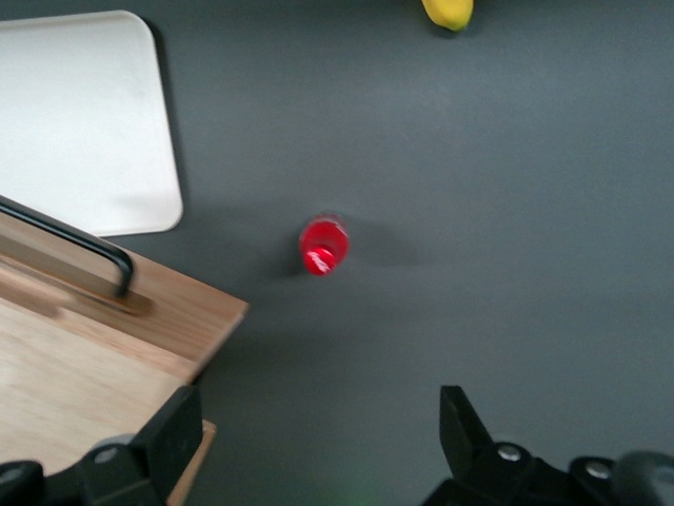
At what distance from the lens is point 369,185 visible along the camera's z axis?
534 millimetres

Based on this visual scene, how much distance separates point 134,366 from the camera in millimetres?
265

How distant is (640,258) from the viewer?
0.557 metres

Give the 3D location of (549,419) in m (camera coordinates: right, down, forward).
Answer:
(0.311, 0.248, 0.604)

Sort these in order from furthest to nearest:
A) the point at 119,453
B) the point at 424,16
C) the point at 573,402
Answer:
the point at 573,402, the point at 424,16, the point at 119,453

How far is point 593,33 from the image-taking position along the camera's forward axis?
499mm

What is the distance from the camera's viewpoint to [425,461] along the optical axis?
2.023ft

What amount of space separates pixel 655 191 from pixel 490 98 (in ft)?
0.851

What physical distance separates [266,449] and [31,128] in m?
0.550

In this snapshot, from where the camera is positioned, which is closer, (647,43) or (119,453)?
(119,453)

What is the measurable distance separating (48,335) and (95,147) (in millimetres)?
350

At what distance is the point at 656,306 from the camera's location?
571 mm

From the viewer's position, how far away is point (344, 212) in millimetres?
541

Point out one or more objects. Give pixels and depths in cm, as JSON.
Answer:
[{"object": "small red bottle", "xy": [322, 246], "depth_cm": 43.3}, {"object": "cream tray", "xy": [79, 116], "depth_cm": 51.5}]

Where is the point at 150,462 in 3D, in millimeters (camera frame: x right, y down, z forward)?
(-51, 56, 107)

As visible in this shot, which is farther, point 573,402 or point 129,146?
point 573,402

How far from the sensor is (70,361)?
0.265 m

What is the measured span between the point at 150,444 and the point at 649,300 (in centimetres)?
67.1
